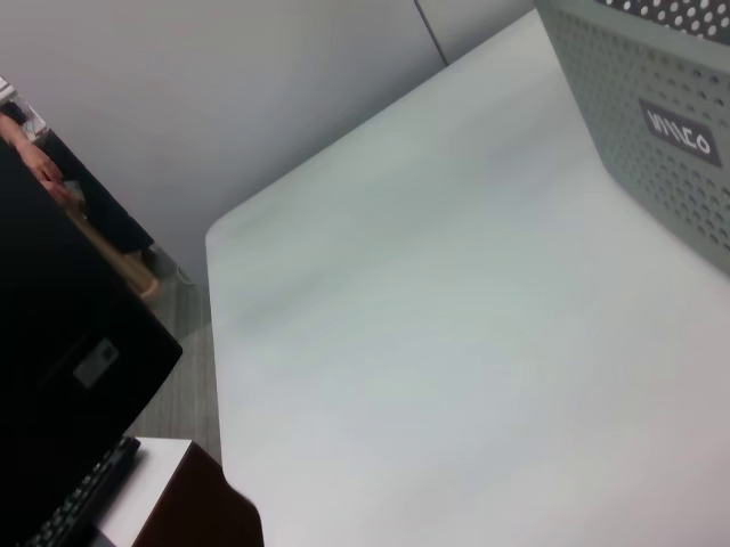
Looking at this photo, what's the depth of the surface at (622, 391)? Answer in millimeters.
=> The camera is 354 mm from the surface at (622, 391).
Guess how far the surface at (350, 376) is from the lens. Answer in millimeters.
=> About 473 mm from the camera.
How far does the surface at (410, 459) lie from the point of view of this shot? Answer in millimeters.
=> I'd estimate 395 mm.
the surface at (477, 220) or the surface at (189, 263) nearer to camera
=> The nearer one is the surface at (477, 220).
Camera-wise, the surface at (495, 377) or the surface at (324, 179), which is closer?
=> It's the surface at (495, 377).
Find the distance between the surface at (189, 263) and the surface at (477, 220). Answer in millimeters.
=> Looks like 453 mm.
